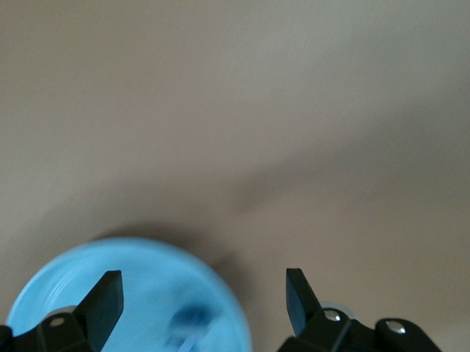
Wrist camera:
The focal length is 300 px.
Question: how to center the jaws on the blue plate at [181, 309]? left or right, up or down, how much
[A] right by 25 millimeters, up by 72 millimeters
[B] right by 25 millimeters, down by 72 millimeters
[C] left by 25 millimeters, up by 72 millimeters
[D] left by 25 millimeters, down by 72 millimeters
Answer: [D]

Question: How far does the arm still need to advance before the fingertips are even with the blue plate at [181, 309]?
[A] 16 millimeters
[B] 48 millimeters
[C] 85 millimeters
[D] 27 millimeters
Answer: [C]

